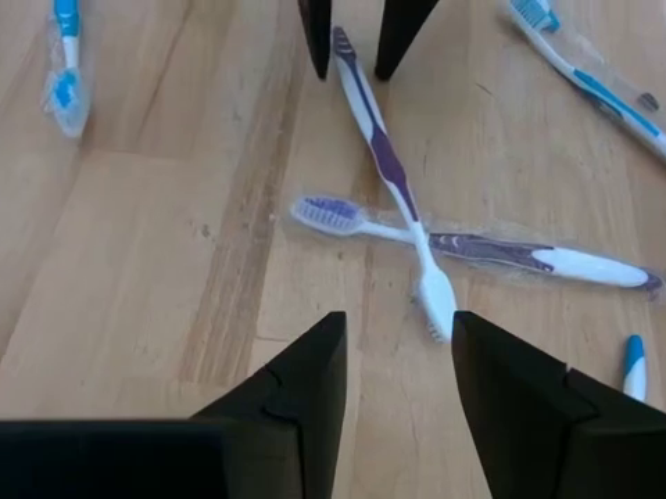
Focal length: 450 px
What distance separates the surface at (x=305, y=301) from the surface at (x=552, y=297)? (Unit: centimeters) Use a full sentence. As the crow flies, the surface at (x=305, y=301) to the surface at (x=552, y=297) is 11.8 centimeters.
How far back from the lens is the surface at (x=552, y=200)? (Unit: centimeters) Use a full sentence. Seen from the camera, the surface at (x=552, y=200) lies at a depth of 23.1 centimeters.
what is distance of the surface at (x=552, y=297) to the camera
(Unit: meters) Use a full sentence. The surface at (x=552, y=297) appears at a camera distance of 0.209 meters.
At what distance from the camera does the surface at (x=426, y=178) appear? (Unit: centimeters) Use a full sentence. The camera is separated from the surface at (x=426, y=178) by 22.9 centimeters.
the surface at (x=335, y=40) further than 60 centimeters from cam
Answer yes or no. no
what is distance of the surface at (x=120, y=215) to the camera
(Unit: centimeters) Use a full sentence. Relative to the camera, the surface at (x=120, y=215) sits at a depth of 20.7 centimeters.
